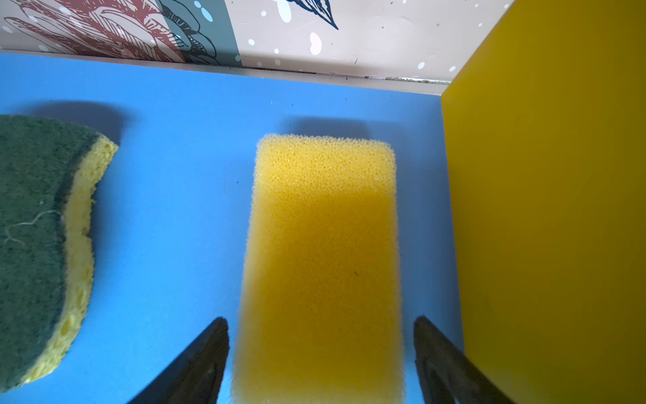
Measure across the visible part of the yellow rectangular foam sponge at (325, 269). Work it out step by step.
Real span ≈ 6.9 cm
Endpoints: (244, 269), (398, 269)
Span in pixels = 398 - 244 = 154 px
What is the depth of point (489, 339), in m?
0.105
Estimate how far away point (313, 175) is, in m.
0.110
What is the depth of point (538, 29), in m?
0.088
